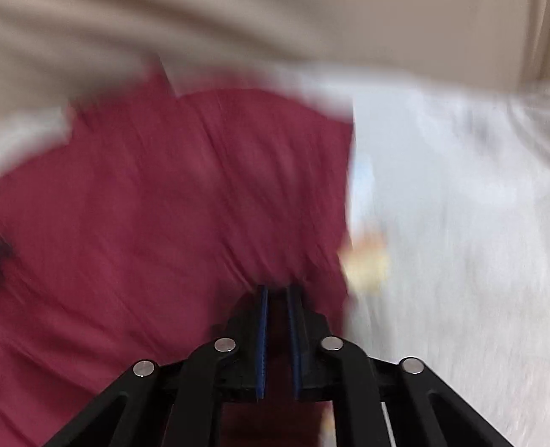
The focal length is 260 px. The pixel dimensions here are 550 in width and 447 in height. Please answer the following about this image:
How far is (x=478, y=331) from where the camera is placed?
106 millimetres

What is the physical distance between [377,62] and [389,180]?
0.23 meters

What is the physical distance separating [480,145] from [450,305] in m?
0.17

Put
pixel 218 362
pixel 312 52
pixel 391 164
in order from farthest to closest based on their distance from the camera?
pixel 312 52, pixel 391 164, pixel 218 362

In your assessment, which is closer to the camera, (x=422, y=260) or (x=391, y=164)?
(x=422, y=260)

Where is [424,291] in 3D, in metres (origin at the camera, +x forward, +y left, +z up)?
(0.127, -0.084, -0.038)

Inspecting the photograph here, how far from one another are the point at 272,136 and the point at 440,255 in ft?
0.44

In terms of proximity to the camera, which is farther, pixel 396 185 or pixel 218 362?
pixel 396 185

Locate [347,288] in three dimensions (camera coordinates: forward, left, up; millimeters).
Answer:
(133, -39, -35)

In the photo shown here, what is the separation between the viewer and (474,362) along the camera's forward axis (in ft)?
0.31

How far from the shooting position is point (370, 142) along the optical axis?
0.20 metres

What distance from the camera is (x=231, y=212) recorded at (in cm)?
15.1

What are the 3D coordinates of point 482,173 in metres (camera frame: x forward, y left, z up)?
(0.168, -0.176, 0.043)

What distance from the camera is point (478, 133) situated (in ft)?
0.65

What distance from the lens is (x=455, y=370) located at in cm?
9.6

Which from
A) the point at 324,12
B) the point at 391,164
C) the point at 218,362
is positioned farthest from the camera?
the point at 324,12

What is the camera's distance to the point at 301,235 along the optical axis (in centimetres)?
14.5

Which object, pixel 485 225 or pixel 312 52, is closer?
pixel 485 225

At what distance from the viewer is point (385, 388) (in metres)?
0.06

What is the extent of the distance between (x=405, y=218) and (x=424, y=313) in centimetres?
6.4

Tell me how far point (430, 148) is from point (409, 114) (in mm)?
54

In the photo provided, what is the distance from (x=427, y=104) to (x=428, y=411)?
0.943ft

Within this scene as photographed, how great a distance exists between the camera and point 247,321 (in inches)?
3.68
